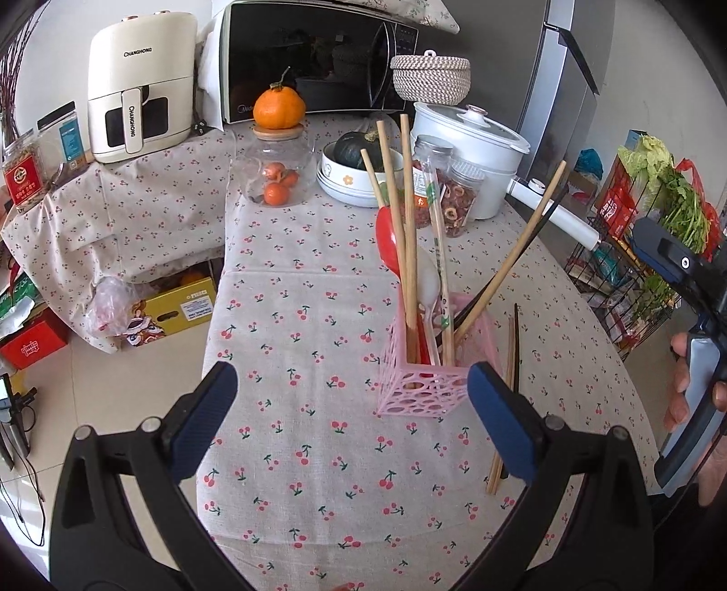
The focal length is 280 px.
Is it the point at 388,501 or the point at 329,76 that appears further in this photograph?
the point at 329,76

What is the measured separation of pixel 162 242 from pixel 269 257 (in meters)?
0.313

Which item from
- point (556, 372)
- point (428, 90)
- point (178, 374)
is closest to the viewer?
point (556, 372)

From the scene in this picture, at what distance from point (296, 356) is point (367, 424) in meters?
0.097

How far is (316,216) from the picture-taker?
0.434m

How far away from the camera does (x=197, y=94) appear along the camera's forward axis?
16.10 inches

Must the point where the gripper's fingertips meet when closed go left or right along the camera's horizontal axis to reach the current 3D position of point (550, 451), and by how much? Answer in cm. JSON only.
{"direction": "right", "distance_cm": 5.5}

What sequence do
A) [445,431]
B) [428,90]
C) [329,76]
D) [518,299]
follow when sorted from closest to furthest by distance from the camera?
[445,431]
[518,299]
[428,90]
[329,76]

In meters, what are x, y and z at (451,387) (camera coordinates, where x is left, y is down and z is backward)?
(-0.075, 0.075, -0.190)

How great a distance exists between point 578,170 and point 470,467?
2764 mm

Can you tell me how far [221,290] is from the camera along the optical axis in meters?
0.318

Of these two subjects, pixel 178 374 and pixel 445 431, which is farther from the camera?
pixel 178 374

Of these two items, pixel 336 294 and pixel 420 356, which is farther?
pixel 336 294

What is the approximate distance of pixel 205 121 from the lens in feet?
1.480

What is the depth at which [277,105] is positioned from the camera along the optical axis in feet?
1.104

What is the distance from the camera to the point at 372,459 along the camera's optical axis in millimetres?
206

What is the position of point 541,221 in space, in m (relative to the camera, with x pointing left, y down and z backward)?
(-0.156, -0.053, -0.186)

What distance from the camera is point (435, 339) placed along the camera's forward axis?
22.7 cm

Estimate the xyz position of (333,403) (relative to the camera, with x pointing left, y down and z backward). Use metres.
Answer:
(0.016, 0.108, -0.241)

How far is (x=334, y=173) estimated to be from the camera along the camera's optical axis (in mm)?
427

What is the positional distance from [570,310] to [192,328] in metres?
0.799

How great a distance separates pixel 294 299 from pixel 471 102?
0.723 metres

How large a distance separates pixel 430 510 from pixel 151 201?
0.631 m

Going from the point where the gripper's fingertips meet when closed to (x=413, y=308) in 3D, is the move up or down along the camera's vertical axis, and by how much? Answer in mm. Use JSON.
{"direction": "up", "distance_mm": 20}

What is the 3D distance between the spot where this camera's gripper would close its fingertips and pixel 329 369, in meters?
0.144

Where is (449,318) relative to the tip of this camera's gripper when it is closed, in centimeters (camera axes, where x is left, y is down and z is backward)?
(-7.7, -1.0, -7.8)

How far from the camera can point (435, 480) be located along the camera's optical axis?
19.4 centimetres
